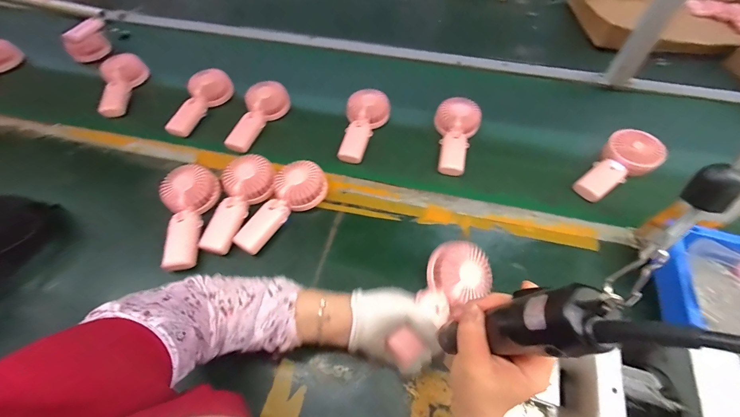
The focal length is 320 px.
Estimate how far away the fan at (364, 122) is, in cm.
64.2
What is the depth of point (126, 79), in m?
0.695
